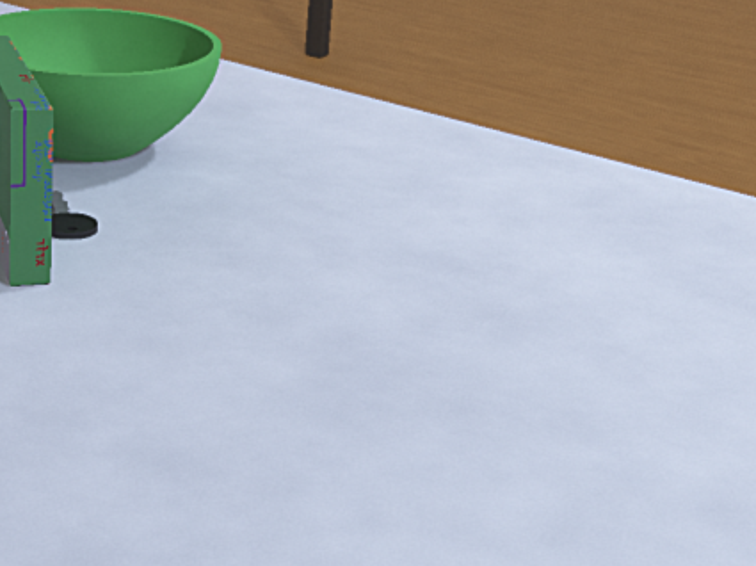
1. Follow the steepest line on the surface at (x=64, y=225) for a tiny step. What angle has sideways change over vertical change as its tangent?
88 deg
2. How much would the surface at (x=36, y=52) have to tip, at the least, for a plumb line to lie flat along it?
27 deg
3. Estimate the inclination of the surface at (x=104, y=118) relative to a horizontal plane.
60 deg
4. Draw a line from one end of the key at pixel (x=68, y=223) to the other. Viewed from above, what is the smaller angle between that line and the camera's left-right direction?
80 deg
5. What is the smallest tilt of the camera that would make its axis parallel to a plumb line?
67 deg
